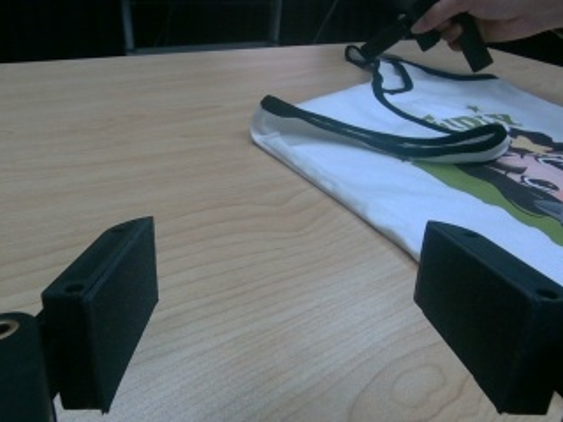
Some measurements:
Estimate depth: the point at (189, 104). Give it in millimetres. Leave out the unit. 349
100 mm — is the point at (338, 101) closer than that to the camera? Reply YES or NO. NO.
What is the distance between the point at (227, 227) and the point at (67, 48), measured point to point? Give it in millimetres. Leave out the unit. 1981
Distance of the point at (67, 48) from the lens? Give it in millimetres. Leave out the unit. 1732
